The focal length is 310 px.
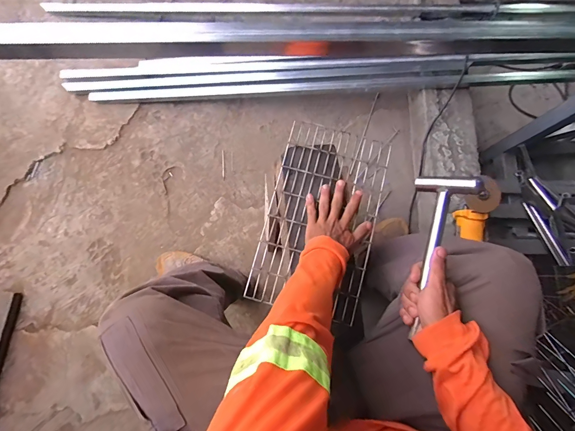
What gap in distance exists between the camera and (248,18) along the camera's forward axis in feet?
3.52

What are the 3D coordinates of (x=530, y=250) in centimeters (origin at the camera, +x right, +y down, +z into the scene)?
(80.8, 11.7, 102.3)

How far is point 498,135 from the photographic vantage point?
4.371ft

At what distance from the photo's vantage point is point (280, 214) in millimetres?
632

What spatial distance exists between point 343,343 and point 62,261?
2.749ft

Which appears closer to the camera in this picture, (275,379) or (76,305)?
(275,379)

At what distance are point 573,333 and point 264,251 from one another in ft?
2.43

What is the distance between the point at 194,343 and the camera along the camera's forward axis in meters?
0.41

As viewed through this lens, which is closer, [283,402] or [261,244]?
[283,402]

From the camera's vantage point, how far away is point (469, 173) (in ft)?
2.90

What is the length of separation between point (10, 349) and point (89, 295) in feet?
0.79

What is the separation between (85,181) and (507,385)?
1.13 meters

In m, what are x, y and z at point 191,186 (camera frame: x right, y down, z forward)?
(-0.298, -0.090, 0.955)

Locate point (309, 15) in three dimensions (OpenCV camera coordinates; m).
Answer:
(0.072, -0.662, 1.016)

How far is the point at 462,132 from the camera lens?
2.939 ft

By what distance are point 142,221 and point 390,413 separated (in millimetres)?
819

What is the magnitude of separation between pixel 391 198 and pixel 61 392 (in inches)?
42.74

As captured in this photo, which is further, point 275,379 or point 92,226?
point 92,226

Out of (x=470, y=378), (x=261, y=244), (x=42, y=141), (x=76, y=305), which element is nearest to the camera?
(x=470, y=378)

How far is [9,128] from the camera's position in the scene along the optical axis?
3.236ft

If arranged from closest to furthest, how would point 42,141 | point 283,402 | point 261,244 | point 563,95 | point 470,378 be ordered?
1. point 283,402
2. point 470,378
3. point 261,244
4. point 42,141
5. point 563,95

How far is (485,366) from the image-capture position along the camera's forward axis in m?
0.38

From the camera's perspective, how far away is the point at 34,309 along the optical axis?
0.88m
